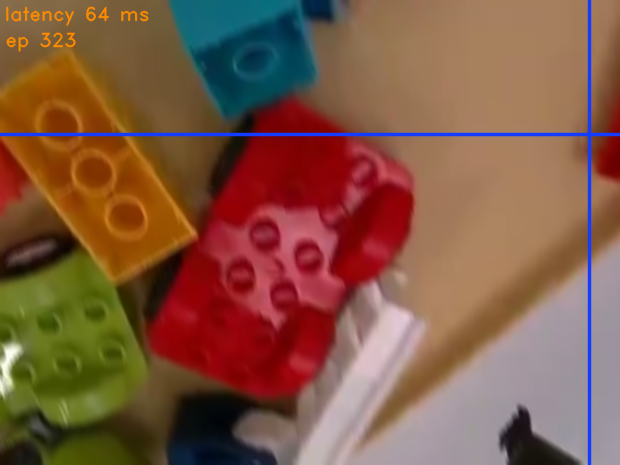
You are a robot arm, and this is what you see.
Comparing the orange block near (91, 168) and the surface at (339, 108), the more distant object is the surface at (339, 108).
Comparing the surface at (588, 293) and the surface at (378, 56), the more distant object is the surface at (588, 293).
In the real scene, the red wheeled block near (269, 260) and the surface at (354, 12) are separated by 83 millimetres, point to point.
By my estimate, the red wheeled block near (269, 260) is 176 millimetres from the camera.
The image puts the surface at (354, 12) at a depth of 179 millimetres.
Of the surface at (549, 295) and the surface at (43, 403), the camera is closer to the surface at (43, 403).
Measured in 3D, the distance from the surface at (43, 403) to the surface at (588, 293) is 209 millimetres.
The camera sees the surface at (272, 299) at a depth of 180 millimetres.
